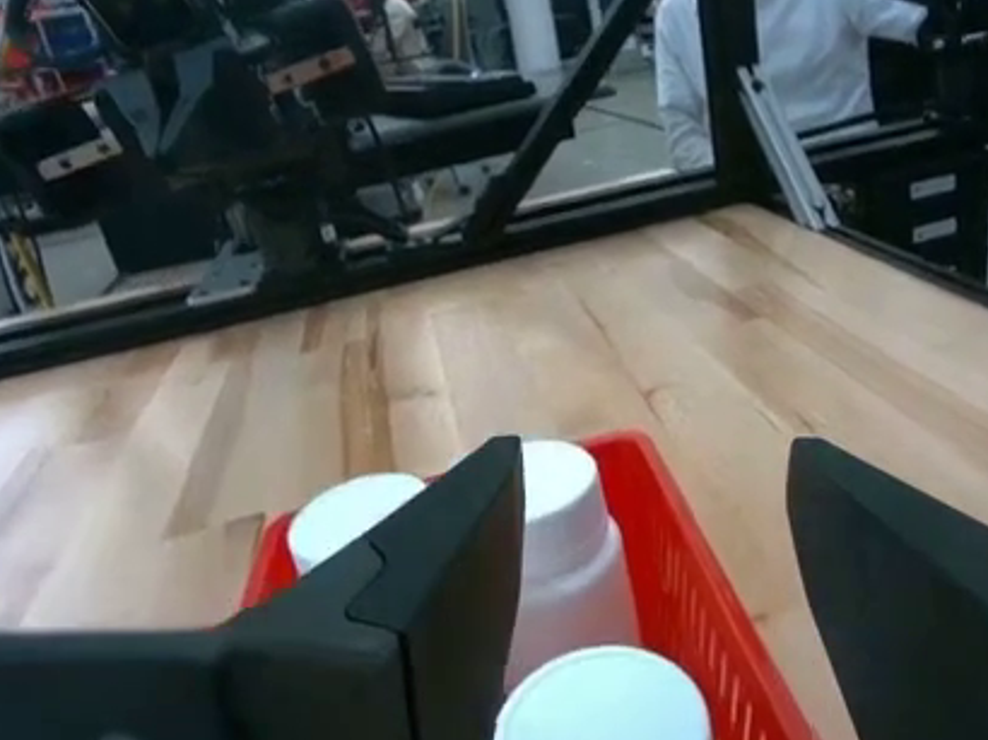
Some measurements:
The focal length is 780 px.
[request] In image pixels, stepping by dx = x of the white cap at x=343, y=512 minus x of the white bottle at x=577, y=601 moves you which way, left or right?
[reply] Left.
[request] From the camera's view, which side of the white cap at x=343, y=512, right or left, is nearer to the gripper?
[reply] Right.
[request] Is the horizontal gap from the basket at x=680, y=560 to the left edge bigger than half the image width?
[reply] Yes.
